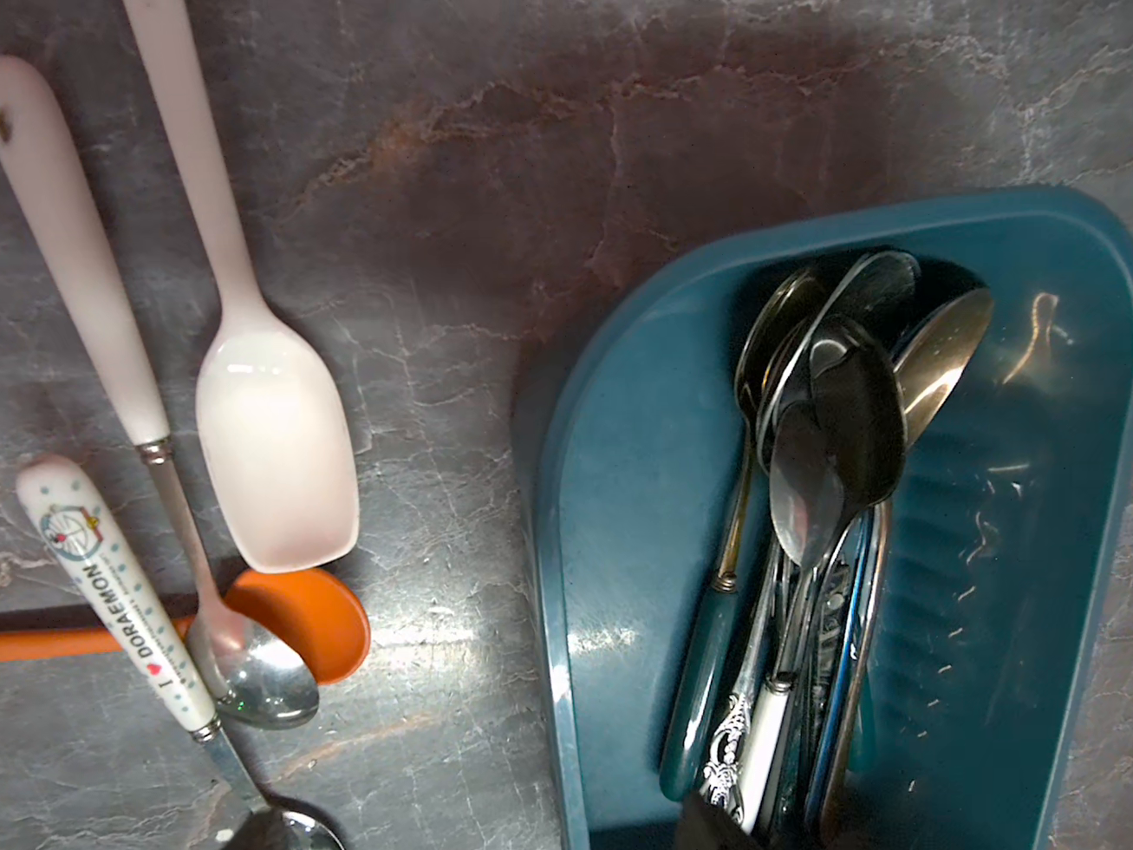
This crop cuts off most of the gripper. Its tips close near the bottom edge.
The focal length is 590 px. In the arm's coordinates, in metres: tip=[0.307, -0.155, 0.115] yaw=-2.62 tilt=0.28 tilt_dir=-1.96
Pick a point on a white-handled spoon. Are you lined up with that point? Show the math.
White-handled spoon: at (253, 670)
Where the gripper would land: (416, 576)
Offset right in the image ≈ -0.051 m
Offset up in the image ≈ -0.018 m
Image right, in the arm's axes = (cos(yaw), sin(yaw)) = (cos(-2.62), sin(-2.62)) = (-0.867, -0.498)
Image up, in the arm's axes = (-sin(yaw), cos(yaw)) = (0.498, -0.867)
Move = offset right · image right + offset up · image up = -0.051 · (-0.867, -0.498) + (-0.018) · (0.498, -0.867) = (0.035, 0.041) m
New position = tip + move = (0.307, -0.155) + (0.035, 0.041) = (0.342, -0.114) m
Length of the move = √(0.035² + 0.041²) = 0.054 m
Lined up (within 0.02 m)? 0.054 ≥ 0.02, so no
